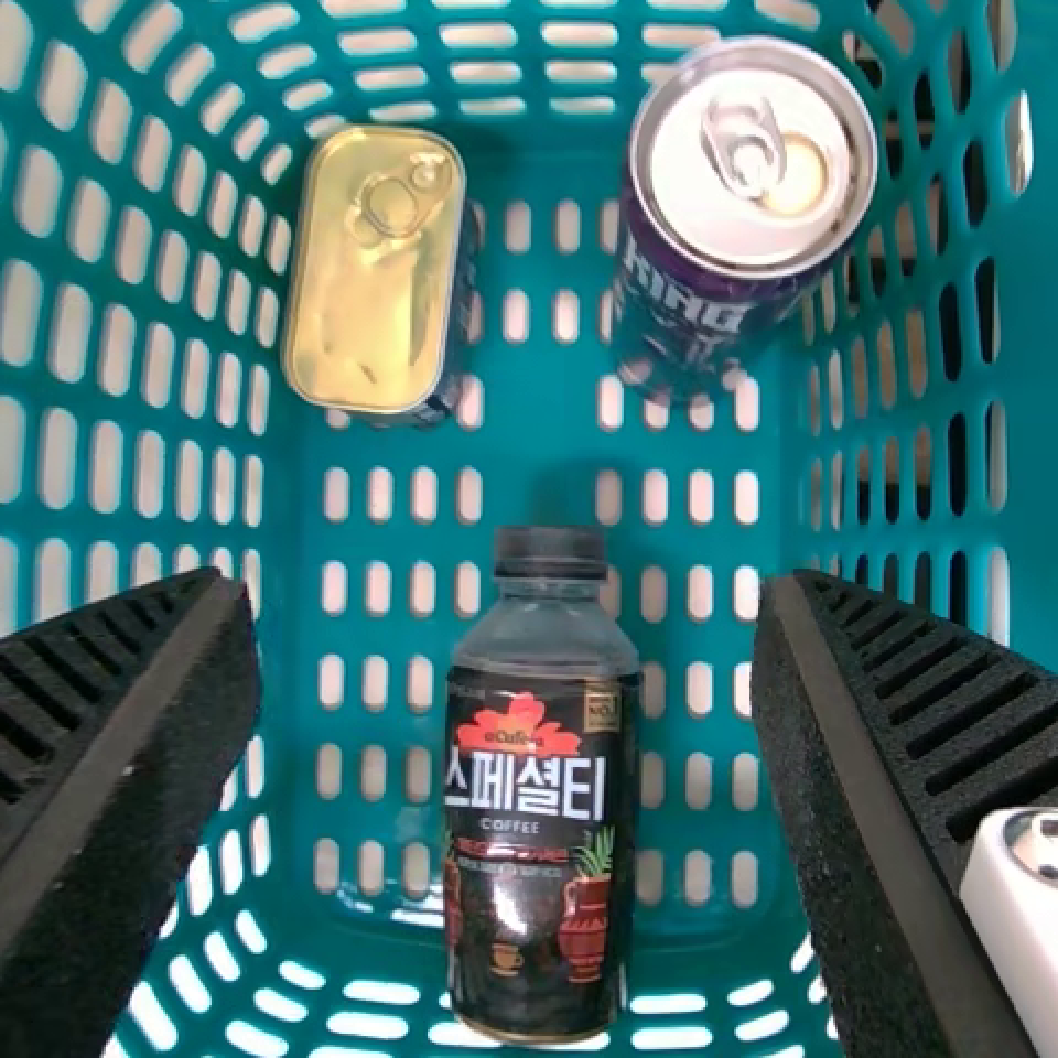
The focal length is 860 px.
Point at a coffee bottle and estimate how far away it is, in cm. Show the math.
Location: (538, 851)
Edge pixels: (443, 782), (635, 788)
Size in the image = sqrt((635 - 443)^2 + (788 - 782)^2) = 192 px
Actual size: about 6.2 cm
Distance from the camera = focal length * actual size / size in the image = 860 * 6.2 / 192 = 27.8 cm
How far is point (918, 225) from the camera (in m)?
0.228
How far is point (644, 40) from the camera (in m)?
0.288
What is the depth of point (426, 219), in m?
0.303
